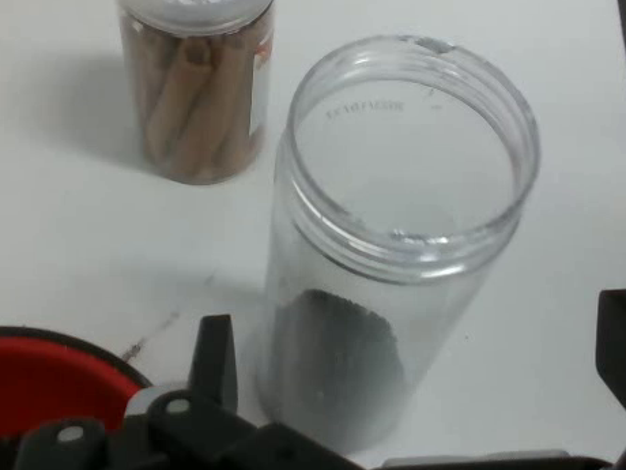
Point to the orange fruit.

This photo doesn't show any orange fruit.

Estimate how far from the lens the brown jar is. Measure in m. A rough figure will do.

0.31 m.

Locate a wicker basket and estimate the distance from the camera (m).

I don't see any wicker basket in this image.

